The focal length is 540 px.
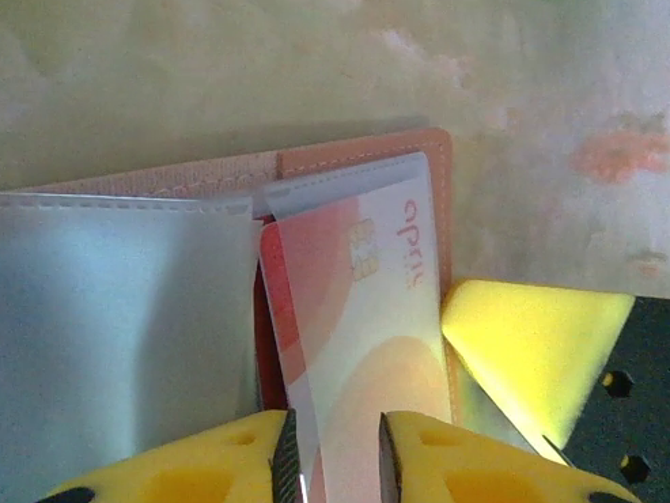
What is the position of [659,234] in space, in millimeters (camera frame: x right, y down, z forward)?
(195, -10, 318)

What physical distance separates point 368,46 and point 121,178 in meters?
0.067

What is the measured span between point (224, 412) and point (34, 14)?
65 millimetres

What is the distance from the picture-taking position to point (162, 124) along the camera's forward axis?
86 mm

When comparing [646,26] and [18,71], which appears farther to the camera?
[646,26]

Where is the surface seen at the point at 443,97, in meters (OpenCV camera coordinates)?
(0.030, -0.042, 0.144)

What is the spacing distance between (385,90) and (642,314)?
7.5 cm

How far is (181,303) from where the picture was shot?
81 millimetres

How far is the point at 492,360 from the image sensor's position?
125 millimetres

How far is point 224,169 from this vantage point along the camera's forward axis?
3.74 inches

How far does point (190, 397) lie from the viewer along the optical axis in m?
0.083

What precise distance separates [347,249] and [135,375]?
0.047 meters

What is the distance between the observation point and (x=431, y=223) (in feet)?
0.436

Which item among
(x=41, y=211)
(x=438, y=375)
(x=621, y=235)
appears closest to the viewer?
(x=41, y=211)

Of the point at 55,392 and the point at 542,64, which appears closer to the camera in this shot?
the point at 55,392

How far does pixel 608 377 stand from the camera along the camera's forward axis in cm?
11.3

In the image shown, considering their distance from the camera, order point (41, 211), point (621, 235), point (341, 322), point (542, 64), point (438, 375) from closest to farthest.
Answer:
point (41, 211)
point (341, 322)
point (438, 375)
point (542, 64)
point (621, 235)

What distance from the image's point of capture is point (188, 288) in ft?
0.269

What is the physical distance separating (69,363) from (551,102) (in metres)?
0.182

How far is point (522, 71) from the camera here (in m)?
0.177

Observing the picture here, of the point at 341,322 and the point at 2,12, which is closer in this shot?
the point at 2,12

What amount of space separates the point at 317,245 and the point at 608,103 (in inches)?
7.84

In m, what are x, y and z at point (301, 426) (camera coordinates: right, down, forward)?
(-0.006, 0.032, 0.099)
